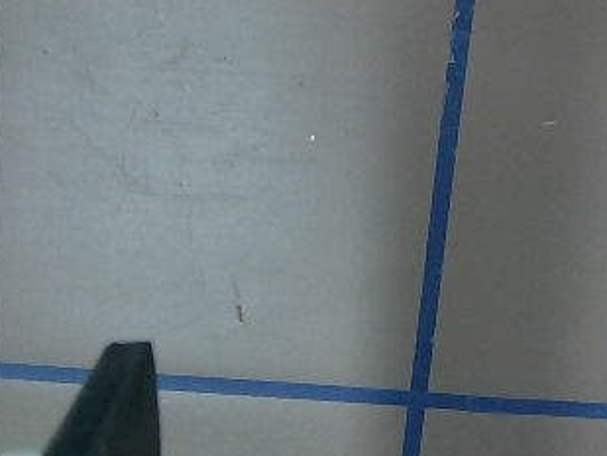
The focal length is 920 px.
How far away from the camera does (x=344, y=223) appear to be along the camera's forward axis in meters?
0.485

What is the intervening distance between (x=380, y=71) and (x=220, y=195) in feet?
0.345

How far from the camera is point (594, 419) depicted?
0.521 meters

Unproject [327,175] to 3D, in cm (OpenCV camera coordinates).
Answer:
(1.2, -2.7, 47.6)

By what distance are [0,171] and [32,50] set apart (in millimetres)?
67

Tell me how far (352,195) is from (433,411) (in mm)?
135

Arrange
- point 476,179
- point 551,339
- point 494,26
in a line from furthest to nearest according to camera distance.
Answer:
point 551,339
point 476,179
point 494,26

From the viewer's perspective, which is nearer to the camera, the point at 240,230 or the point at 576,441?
the point at 240,230

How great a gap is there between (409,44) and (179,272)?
6.75 inches

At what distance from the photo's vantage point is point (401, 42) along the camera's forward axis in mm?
449

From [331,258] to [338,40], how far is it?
117 mm

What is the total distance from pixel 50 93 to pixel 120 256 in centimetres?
9.3

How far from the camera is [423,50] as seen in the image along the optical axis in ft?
1.477

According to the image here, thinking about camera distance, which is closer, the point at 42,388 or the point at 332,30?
the point at 332,30

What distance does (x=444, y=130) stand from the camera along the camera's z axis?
1.525 ft

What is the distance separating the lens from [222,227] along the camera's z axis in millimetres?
489

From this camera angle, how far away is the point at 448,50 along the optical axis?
449 mm

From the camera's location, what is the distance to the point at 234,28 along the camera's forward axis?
1.479 feet

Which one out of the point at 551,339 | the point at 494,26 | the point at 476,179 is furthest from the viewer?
the point at 551,339

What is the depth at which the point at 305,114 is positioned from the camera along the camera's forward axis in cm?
46.5

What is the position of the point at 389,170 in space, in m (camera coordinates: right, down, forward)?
(0.045, -0.030, 0.474)

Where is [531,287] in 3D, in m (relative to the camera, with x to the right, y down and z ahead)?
(0.123, 0.032, 0.494)
